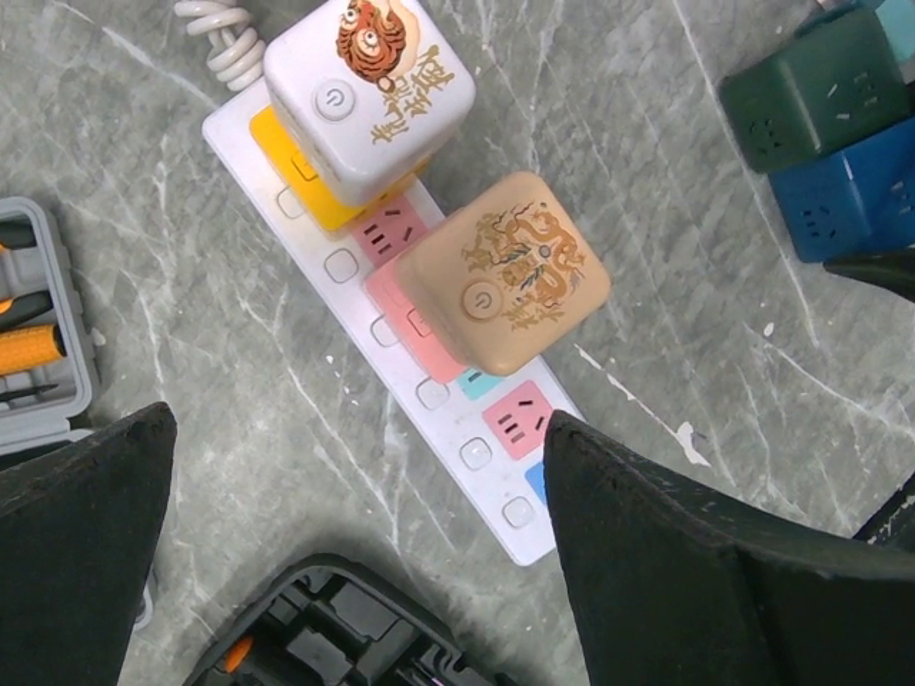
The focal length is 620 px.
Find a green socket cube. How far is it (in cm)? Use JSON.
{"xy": [817, 96], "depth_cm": 29.9}
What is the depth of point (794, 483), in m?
0.380
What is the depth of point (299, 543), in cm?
37.5
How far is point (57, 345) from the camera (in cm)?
33.7
